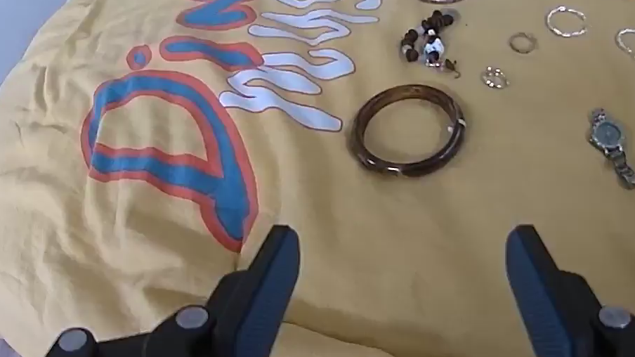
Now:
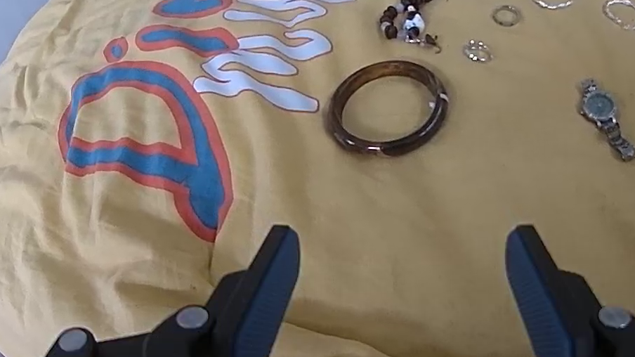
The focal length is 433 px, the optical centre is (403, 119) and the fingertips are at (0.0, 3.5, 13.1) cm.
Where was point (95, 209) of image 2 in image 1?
[120, 215]
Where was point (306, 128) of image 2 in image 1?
[331, 147]
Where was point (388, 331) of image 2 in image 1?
[408, 341]
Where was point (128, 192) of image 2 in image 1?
[154, 201]
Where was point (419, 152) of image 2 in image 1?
[438, 174]
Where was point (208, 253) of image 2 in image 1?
[233, 262]
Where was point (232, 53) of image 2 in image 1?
[257, 69]
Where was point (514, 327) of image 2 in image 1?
[519, 332]
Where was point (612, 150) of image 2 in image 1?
[618, 177]
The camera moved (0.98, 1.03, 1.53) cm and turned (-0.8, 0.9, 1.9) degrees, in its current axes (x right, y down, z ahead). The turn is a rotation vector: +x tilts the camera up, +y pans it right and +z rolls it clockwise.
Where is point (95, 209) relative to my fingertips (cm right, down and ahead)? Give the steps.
Match in image 1: (120, 215)
Lens distortion: too large to triangulate
Depth by eye ≈ 24.0 cm
Right of the camera ≈ -21.5 cm
Down from the camera ≈ 6.2 cm
From the fingertips = (right, down, depth) − fingertips = (-21.5, 6.2, 24.0) − (0.0, 3.5, 13.1) = (-21.5, 2.7, 10.9) cm
Between the fingers? no
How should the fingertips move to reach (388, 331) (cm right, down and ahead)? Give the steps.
Match in image 1: (408, 341)
Lens distortion: too large to triangulate
Depth by eye ≈ 19.2 cm
Right of the camera ≈ -0.7 cm
Down from the camera ≈ 10.3 cm
From the fingertips = (right, down, depth) − fingertips = (-0.7, 10.3, 19.2) − (0.0, 3.5, 13.1) = (-0.7, 6.8, 6.1) cm
Between the fingers? no
